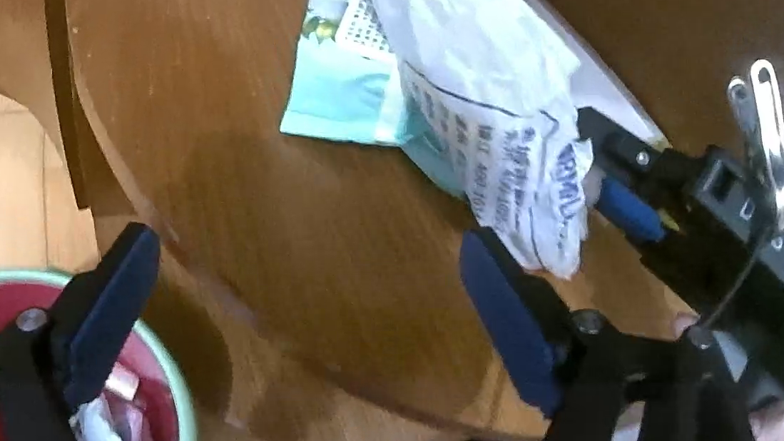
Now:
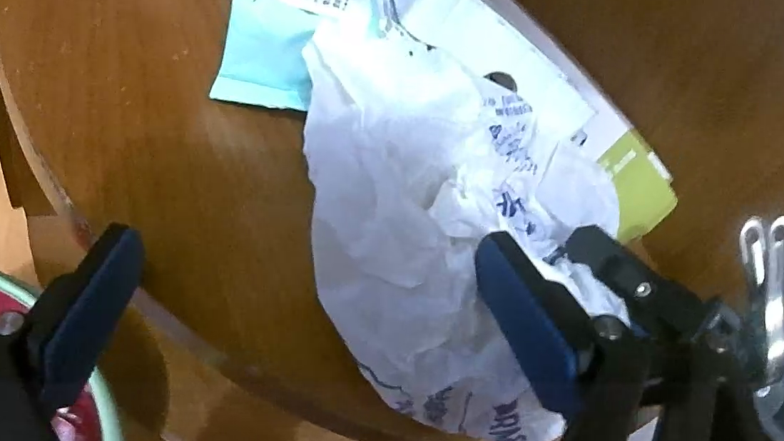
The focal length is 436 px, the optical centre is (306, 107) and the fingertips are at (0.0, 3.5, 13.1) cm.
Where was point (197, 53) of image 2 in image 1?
[266, 86]
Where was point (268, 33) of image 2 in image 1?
[331, 76]
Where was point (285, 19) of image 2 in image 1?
[346, 63]
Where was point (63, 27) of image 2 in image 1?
[147, 69]
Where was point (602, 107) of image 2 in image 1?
[634, 118]
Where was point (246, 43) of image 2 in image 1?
[312, 83]
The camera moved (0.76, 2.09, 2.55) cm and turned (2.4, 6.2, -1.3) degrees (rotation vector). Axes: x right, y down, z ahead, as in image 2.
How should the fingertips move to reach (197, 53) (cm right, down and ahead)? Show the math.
Same point in image 1: (266, 86)
Lens distortion: small
Corrected for the turn = (266, 86) rotated by (-2.4, -6.2, 1.3) degrees = (218, 103)
Parallax in y = 103 - 53 = 50 px
Pixels from centre = 103 - 107 = -4 px
Depth = (focal length * move down - pixels from centre * move ahead) / parallax = (436 * 2.09 - (-4) * 2.55) / 50 = (911.24 - (-10.2)) / 50 = 921.44 / 50 = 18.4 cm
Right of the camera ≈ -4.8 cm
Down from the camera ≈ -2.4 cm
From the fingertips = (right, down, depth) - fingertips = (-4.8, -2.4, 18.4) - (0.0, 3.5, 13.1) = (-4.8, -5.9, 5.3) cm
Between the fingers? no
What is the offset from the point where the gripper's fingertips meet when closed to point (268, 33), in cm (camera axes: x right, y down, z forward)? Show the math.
Same point in image 1: (331, 76)
Lens distortion: small
Corrected for the turn = (331, 76) rotated by (-2.4, -6.2, 1.3) degrees = (284, 94)
Parallax in y = 94 - 33 = 61 px
Pixels from centre = 94 - 107 = -13 px
Depth = (focal length * move down - pixels from centre * move ahead) / parallax = (436 * 2.09 - (-13) * 2.55) / 61 = (911.24 - (-33.15)) / 61 = 944.39 / 61 = 15.5 cm
Right of the camera = (x - centre x) * depth / focal length = (268 - 306) * 15.5 / 436 = -1.4 cm
Down from the camera = (y - centre y) * depth / focal length = (33 - 107) * 15.5 / 436 = -2.6 cm
From the fingertips = (right, down, depth) - fingertips = (-1.4, -2.6, 15.5) - (0.0, 3.5, 13.1) = (-1.4, -6.1, 2.4) cm
Between the fingers? no
